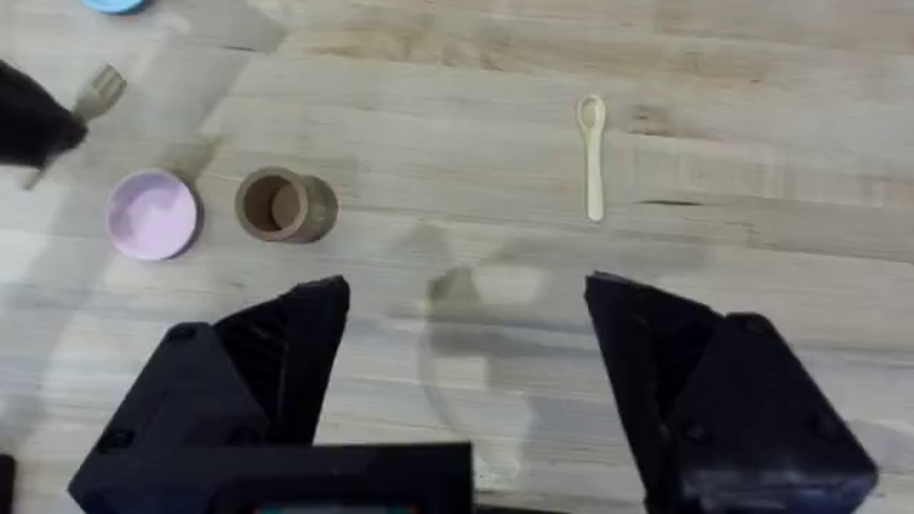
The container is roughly 6 centimeters across.
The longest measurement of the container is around 8 centimeters.
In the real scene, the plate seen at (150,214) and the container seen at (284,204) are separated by 12 centimeters, point to point.
